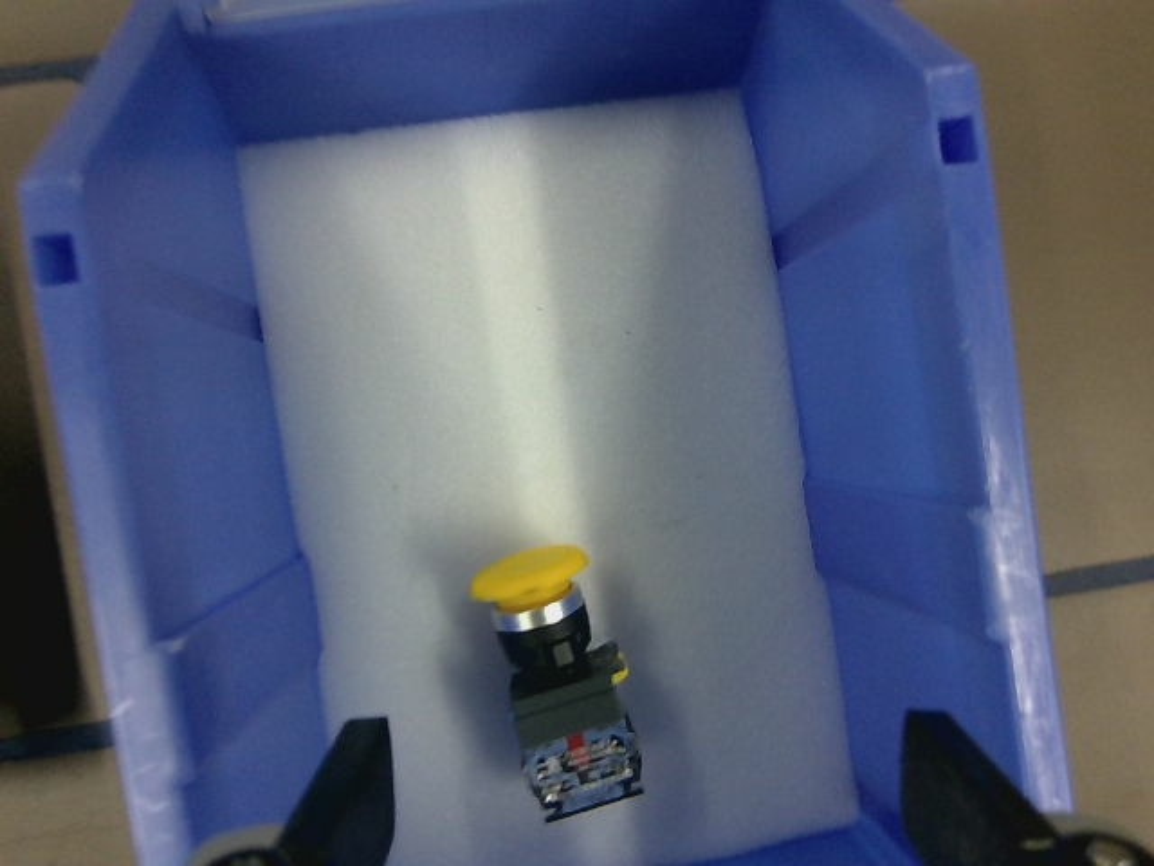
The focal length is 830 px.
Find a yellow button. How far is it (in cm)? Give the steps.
Location: (531, 578)
Edges: (478, 600), (587, 557)
Span in pixels = √((587 - 478)² + (600 - 557)²) = 117 px
Real span ≈ 3.8 cm
Distance = focal length × real span / span in pixels = 830 × 3.8 / 117 = 27.0 cm
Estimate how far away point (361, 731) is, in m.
0.138
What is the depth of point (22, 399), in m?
0.299
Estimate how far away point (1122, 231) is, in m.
0.323
